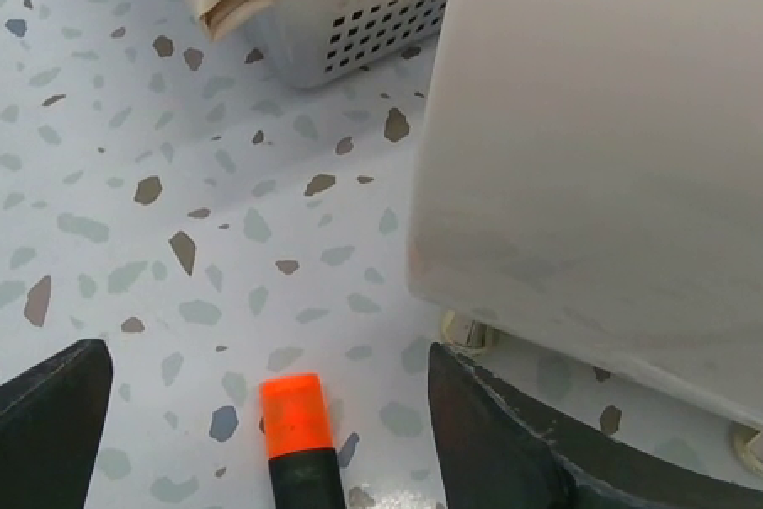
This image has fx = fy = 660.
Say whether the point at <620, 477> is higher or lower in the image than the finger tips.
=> Lower.
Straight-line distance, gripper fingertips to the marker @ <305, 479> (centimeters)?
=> 12 cm.
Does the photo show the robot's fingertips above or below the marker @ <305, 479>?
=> Above.
